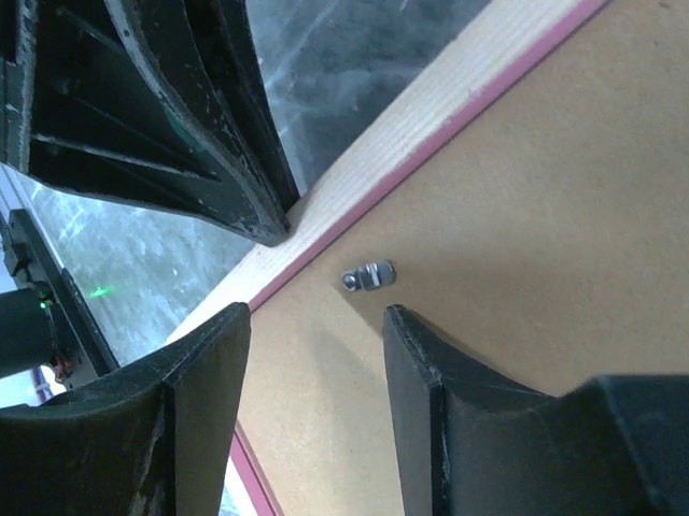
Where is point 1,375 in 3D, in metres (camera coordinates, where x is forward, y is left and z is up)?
(0.329, 0.248, -0.085)

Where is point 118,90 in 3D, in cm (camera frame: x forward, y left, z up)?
(11.7, 5.8, 4.3)

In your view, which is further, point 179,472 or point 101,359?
point 101,359

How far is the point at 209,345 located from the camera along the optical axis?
103mm

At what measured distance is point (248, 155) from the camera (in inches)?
5.31

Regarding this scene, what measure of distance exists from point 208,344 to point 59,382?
0.354m

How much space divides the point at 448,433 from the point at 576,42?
0.311ft

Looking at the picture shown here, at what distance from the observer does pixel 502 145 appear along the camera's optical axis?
0.123m

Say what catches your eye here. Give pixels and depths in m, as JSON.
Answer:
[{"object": "small metal clip", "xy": [368, 277], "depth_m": 0.156}]

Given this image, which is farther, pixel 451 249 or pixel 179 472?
pixel 451 249

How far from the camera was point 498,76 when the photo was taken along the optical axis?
0.112m

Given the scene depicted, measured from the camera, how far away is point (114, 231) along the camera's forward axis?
293 mm

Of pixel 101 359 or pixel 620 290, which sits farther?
pixel 101 359

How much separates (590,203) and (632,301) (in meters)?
0.026

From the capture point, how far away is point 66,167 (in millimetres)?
136

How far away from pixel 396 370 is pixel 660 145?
0.258ft

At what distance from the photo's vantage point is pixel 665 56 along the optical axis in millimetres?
99

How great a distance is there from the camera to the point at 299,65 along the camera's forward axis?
0.568ft
